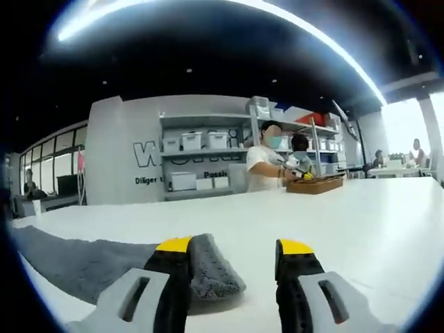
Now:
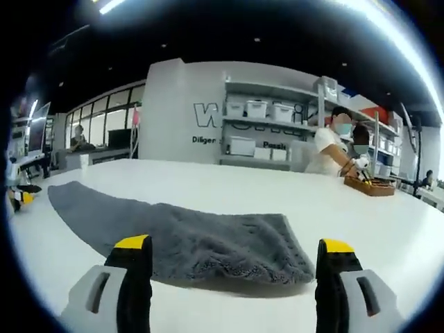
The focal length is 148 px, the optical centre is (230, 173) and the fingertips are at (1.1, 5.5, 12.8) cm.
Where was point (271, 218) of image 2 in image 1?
[196, 238]
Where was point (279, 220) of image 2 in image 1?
[203, 240]
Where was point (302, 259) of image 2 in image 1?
[225, 271]
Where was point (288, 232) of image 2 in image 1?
[213, 249]
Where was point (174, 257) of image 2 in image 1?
[108, 283]
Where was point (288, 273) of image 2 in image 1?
[206, 286]
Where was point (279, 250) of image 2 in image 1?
[198, 266]
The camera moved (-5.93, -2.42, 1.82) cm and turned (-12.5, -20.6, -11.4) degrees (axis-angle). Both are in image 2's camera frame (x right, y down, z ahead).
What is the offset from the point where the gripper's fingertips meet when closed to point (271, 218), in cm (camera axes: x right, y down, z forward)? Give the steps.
Match in image 1: (196, 238)
Lens distortion: too large to triangulate
Depth by eye ≈ 25.2 cm
Right of the camera ≈ 7.5 cm
Down from the camera ≈ 8.2 cm
Offset = (right, down, depth) - fingertips = (7.5, 8.2, 25.2) - (1.1, 5.5, 12.8) = (6.4, 2.7, 12.4) cm
Between the fingers? no
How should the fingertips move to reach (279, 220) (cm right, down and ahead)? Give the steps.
Match in image 1: (203, 240)
Lens distortion: too large to triangulate
Depth by eye ≈ 23.8 cm
Right of the camera ≈ 8.5 cm
Down from the camera ≈ 8.3 cm
Offset = (right, down, depth) - fingertips = (8.5, 8.3, 23.8) - (1.1, 5.5, 12.8) = (7.4, 2.8, 11.0) cm
Between the fingers? no
